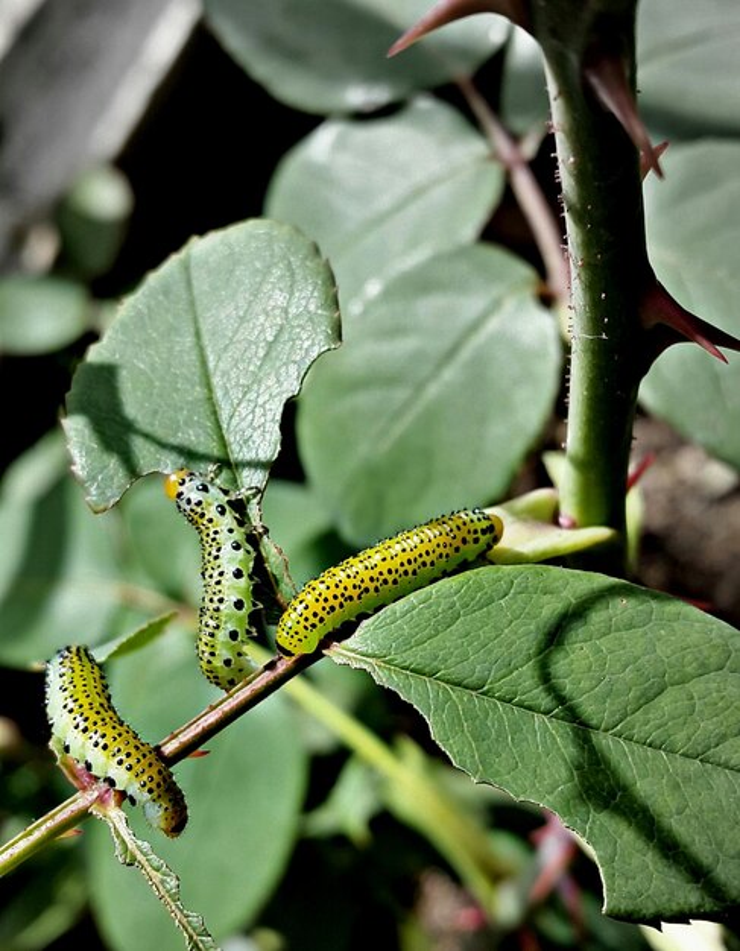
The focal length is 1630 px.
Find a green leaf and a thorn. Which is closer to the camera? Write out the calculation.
Green leaf: pixel (432, 394), depth: about 18.4 cm
Thorn: pixel (620, 102), depth: about 10.9 cm
Compare the depths: 10.9 < 18.4
Closer to the camera: thorn
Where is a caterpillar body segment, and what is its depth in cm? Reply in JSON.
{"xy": [385, 576], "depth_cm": 13.4}
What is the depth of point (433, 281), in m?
0.19
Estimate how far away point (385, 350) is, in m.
0.19
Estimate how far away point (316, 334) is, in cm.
13.9
